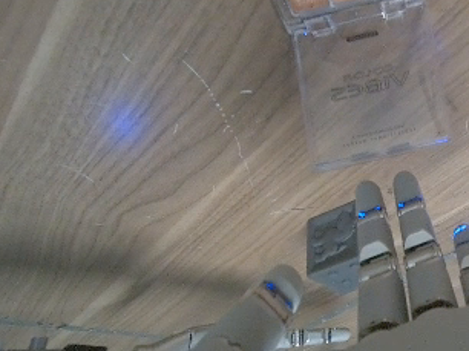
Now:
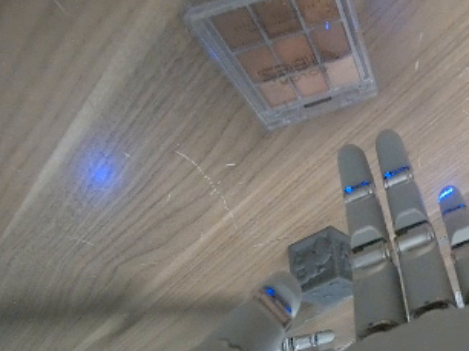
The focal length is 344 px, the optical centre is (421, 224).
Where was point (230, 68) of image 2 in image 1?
out of view
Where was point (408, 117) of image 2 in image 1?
[461, 52]
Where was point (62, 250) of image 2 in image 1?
[60, 183]
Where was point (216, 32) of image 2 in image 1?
out of view
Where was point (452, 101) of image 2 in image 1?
out of view
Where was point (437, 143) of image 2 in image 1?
out of view
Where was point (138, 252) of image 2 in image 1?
[143, 199]
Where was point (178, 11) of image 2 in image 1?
out of view
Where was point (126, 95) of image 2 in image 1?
out of view
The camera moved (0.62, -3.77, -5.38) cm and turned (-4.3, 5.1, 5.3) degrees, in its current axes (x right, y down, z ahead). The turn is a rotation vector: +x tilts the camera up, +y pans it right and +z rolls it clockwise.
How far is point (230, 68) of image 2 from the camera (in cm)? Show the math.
In image 1: out of view, so can't triangulate
Estimated depth: about 17.5 cm
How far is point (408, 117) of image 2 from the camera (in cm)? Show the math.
In image 1: (461, 52)
Lens distortion: small, but non-square pixels can throw off triangulation
Estimated depth: about 25.1 cm
